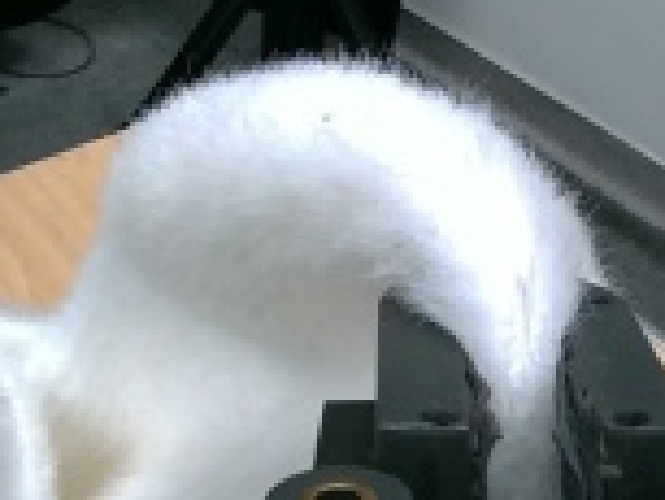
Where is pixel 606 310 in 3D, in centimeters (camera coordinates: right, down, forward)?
(3.1, 0.7, 10.4)

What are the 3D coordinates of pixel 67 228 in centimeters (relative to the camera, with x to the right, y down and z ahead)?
(-14.3, -1.1, 53.2)

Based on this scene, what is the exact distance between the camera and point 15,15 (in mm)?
1697

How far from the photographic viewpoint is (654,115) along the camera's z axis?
151.1 cm

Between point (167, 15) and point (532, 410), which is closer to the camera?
point (532, 410)

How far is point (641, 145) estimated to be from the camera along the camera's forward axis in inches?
61.20

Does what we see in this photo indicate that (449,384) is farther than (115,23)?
No

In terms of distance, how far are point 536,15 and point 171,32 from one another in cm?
72.7

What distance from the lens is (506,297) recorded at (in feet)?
0.33

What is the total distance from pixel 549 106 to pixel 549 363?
1.63 metres

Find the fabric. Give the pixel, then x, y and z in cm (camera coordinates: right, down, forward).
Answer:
(519, 310), at (2.0, 0.7, 9.9)

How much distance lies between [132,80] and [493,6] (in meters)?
0.66

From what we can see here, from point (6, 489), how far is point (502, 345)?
0.15 m

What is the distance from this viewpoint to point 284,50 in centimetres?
165.4

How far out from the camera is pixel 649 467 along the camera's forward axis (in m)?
0.07

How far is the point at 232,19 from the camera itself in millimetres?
1550

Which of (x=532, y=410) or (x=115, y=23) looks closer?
(x=532, y=410)

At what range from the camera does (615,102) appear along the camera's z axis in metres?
1.56
